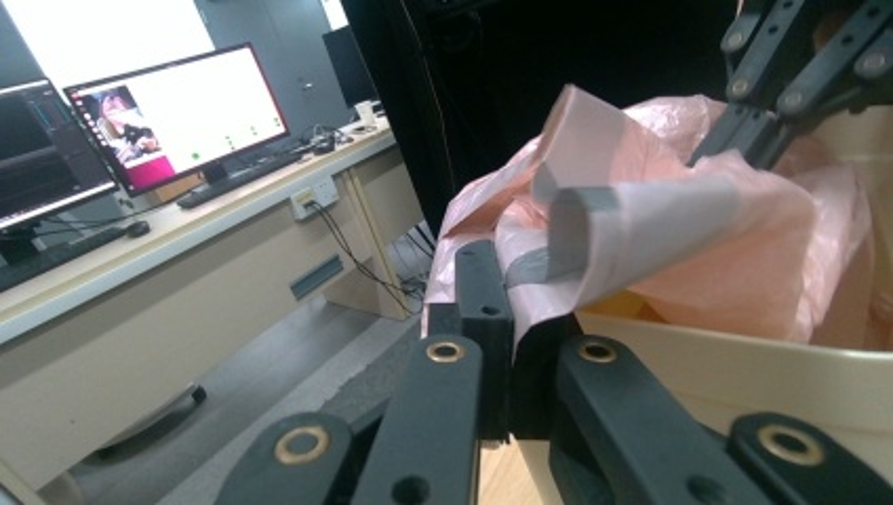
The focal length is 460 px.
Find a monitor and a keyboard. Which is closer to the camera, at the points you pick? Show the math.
Monitor: at (182, 114), depth ≈ 152.8 cm
Keyboard: at (57, 255), depth ≈ 127.7 cm
Comparison: 127.7 < 152.8
Closer to the camera: keyboard
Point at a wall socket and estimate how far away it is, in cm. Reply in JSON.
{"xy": [321, 194], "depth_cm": 152.6}
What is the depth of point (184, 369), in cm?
129.2
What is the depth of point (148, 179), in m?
1.484
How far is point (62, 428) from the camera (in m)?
1.100
